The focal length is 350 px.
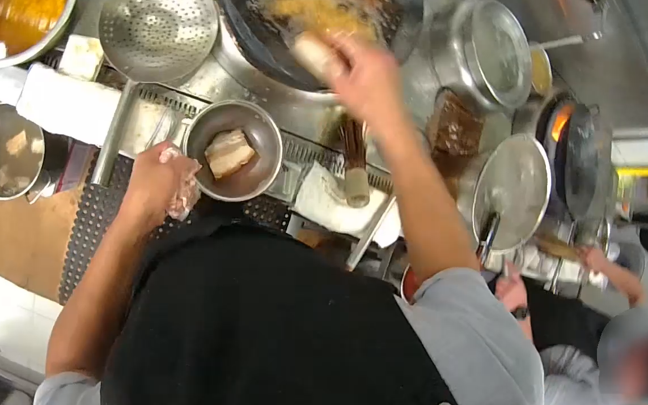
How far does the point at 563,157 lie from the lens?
1108 mm

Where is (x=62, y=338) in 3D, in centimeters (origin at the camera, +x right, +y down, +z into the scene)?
(-31.7, 18.9, 32.8)

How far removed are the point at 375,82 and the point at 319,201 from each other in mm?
384

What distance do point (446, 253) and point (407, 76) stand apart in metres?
0.674

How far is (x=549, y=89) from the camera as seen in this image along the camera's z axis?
109.7 cm

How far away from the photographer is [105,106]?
1.779 ft

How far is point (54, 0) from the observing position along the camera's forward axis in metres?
0.493

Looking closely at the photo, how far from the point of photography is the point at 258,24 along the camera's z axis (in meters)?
0.555

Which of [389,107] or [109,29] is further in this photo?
[109,29]

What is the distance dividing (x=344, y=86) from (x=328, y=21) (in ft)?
0.858

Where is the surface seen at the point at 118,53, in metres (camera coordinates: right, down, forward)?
(-0.396, -0.288, 0.551)

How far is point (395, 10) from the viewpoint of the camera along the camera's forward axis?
2.241ft

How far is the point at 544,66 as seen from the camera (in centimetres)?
105.2

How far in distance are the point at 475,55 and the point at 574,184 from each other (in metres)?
0.757

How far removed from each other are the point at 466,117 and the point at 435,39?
26.5 cm

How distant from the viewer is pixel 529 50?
982 millimetres

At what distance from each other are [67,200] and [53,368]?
117.8 cm

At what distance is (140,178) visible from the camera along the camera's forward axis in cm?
41.4

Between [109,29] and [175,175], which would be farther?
[109,29]

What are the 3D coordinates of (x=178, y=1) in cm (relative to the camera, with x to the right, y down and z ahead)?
(-28.9, -41.1, 58.6)
